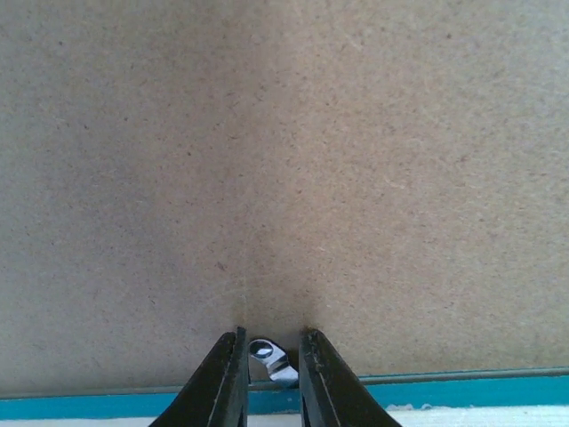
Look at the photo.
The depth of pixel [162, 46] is 2.5 in.
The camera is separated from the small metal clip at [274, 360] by 3.8 in.
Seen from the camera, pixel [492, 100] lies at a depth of 2.5 in.
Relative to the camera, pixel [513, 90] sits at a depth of 2.5 in.
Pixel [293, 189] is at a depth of 3.0 in.
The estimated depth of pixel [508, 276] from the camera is 3.2 in.
